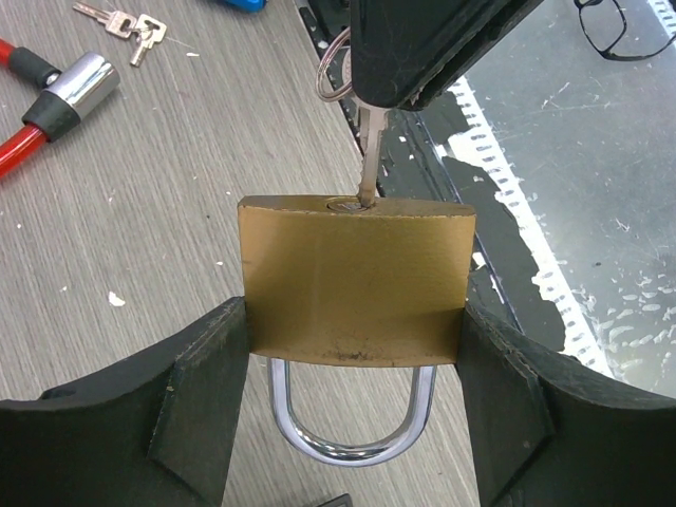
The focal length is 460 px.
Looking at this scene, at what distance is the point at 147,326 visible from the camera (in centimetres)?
27.1

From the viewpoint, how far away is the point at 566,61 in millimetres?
460

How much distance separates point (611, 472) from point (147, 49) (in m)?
0.36

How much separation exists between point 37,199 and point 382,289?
0.797 feet

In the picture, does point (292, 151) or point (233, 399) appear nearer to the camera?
point (233, 399)

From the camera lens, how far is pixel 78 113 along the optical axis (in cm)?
28.1

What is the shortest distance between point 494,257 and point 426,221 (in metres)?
0.26

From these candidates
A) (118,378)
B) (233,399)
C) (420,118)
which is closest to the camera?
(118,378)

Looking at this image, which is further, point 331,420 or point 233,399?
point 331,420

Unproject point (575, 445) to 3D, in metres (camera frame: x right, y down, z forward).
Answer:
(0.034, 0.028, 0.064)

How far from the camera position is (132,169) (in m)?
0.30

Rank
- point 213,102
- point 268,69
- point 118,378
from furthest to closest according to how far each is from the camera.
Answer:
point 268,69 > point 213,102 > point 118,378

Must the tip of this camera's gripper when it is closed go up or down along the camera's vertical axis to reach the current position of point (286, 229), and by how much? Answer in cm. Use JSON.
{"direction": "up", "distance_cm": 2.5}

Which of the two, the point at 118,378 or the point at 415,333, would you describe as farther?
the point at 415,333

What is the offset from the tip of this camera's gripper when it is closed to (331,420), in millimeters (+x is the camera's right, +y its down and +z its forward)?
(-8, 86, 135)

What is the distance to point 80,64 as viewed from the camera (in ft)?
0.93

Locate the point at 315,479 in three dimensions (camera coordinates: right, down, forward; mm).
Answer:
(-13, 135, 272)

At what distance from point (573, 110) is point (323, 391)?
366 mm

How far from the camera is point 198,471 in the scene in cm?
10.0

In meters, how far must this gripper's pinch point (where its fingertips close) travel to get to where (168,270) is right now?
0.17

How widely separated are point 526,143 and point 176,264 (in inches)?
12.42

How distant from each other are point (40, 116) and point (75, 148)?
0.03 m

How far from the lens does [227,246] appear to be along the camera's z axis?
0.984 ft

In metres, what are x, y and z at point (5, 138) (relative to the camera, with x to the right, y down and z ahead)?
(-0.199, -0.069, 0.280)

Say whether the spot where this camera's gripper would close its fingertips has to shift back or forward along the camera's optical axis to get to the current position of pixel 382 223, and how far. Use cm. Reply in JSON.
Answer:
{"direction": "back", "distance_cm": 2.8}

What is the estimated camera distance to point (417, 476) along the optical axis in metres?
0.29

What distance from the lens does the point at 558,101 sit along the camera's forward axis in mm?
438
